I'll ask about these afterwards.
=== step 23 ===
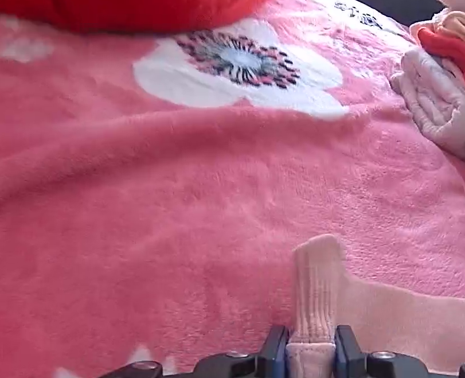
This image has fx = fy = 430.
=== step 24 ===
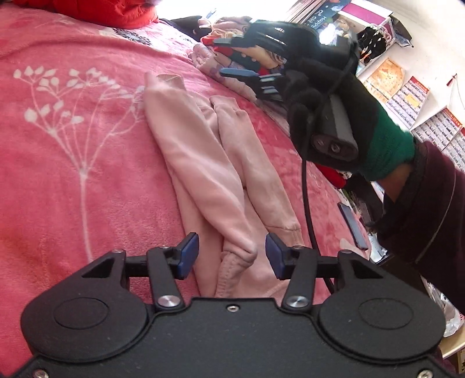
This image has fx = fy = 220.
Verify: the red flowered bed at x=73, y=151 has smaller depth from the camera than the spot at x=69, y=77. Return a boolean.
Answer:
True
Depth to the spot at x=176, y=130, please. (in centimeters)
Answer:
Approximately 22.6 cm
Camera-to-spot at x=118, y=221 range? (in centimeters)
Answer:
Approximately 13.8 cm
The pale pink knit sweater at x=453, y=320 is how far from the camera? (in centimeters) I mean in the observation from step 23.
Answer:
Approximately 18.6 cm
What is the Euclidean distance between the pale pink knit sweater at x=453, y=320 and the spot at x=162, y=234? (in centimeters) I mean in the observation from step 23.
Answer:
Approximately 14.8 cm
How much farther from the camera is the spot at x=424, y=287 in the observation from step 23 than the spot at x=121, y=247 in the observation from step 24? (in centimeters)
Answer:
9.3 cm
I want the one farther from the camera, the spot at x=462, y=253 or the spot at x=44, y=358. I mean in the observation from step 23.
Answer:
The spot at x=462, y=253
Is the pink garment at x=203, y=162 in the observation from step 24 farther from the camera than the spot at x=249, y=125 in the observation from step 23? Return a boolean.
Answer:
False
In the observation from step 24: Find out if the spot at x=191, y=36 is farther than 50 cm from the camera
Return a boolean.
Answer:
True
